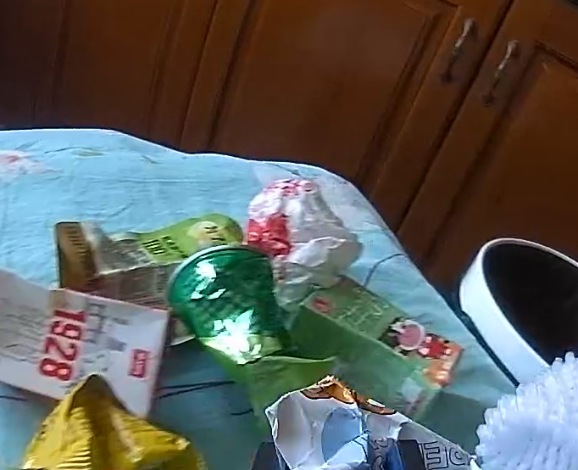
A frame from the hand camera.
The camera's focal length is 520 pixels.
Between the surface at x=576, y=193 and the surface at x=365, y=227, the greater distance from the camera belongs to the surface at x=576, y=193.
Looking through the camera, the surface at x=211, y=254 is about twenty-five centimetres away.
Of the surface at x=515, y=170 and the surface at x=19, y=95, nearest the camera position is the surface at x=515, y=170.
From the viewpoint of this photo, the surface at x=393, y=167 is eighty-nine centimetres away.
